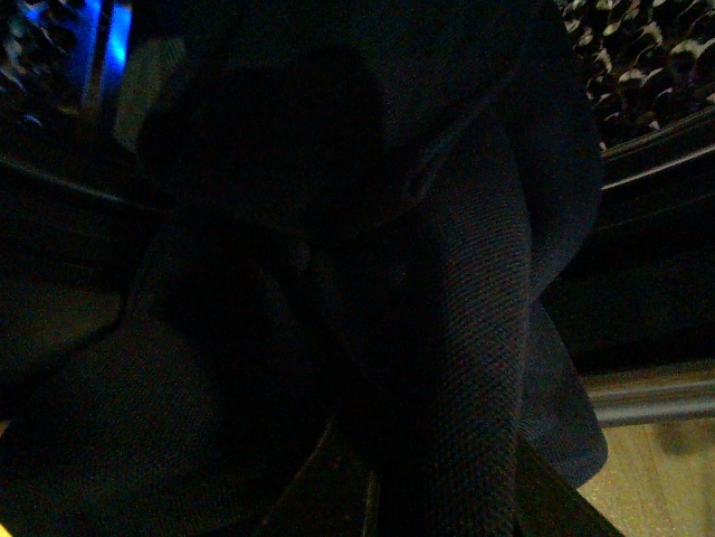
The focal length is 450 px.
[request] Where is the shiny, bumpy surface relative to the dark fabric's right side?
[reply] A shiny, bumpy surface is next to the dark fabric, at the upper right.
[request] What's the camera's distance to the spot at (394, 297) (centimeters)? Answer in JSON.
[reply] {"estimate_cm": 7.2}
[request] 10 cm — is the knit fabric near (469, 335) closer than that to the camera? Answer in JSON.
[reply] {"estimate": true}
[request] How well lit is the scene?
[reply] The scene is very dim, with most of it in deep shadow.
[request] Straight-line distance, the knit fabric near (469, 335) to the spot at (246, 454) (centimeters)? Answer in JSON.
[reply] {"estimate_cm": 5.4}
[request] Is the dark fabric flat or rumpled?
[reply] The dark fabric is rumpled, with loose folds.
